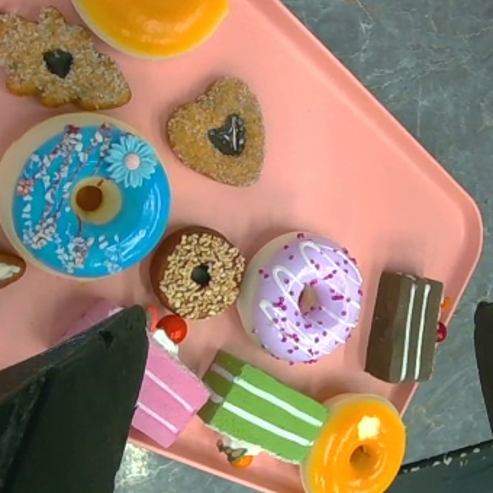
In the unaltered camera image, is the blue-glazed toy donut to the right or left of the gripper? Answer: left
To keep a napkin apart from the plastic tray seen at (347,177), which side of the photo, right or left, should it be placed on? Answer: left
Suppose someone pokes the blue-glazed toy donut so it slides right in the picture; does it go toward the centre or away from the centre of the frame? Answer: toward the centre
